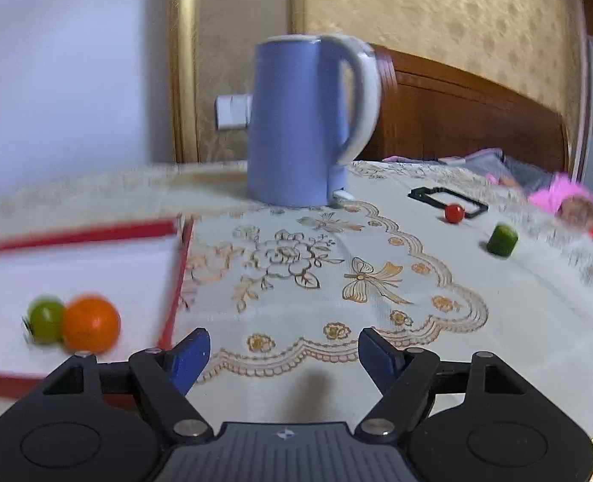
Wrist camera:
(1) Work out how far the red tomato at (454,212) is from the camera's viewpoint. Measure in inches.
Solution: About 15.3 in.
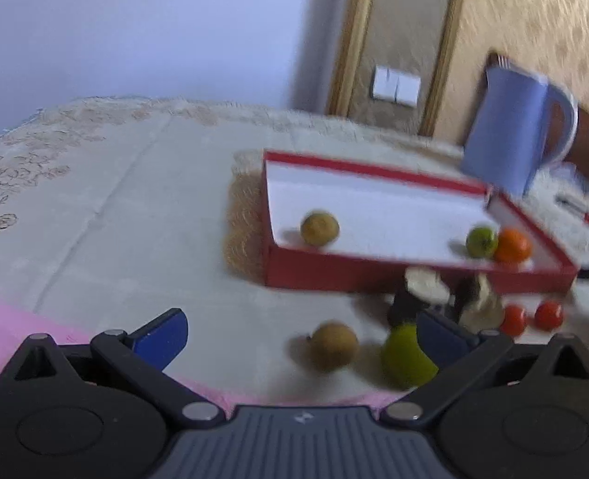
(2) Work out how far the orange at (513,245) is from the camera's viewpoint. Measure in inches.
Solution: About 11.7 in.
